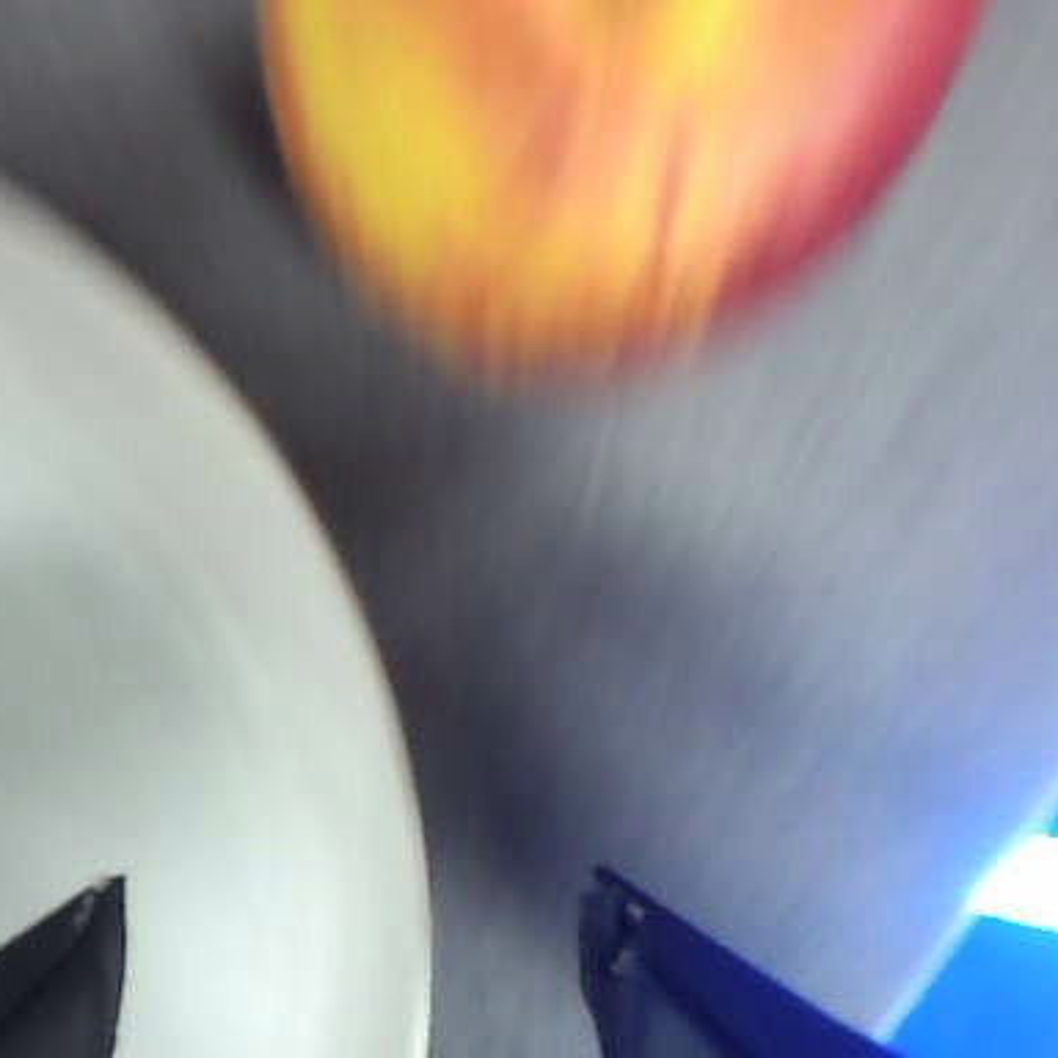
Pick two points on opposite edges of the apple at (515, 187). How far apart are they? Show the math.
True size ≈ 5.9 cm
Opposite edges: (296, 187), (883, 187)
Apparent size = 883 − 296 = 587 px
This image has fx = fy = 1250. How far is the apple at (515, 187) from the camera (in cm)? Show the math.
Depth = focal length × true size / apparent size = 1250 × 5.9 / 587 = 12.6 cm
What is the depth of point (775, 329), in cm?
16.0
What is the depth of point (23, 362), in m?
0.166
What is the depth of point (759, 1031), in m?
0.092
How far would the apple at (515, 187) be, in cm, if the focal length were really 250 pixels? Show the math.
Depth = focal length × true size / apparent size = 250 × 5.9 / 587 = 2.5 cm
